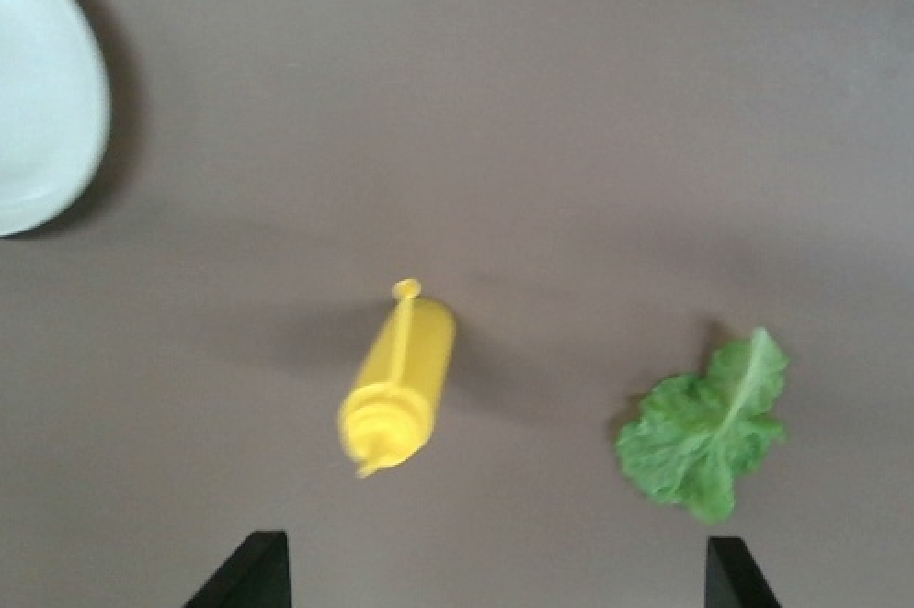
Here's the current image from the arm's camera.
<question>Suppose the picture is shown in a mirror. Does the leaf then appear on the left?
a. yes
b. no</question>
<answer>a. yes</answer>
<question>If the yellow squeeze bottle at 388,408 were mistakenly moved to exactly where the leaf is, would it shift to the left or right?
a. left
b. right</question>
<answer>b. right</answer>
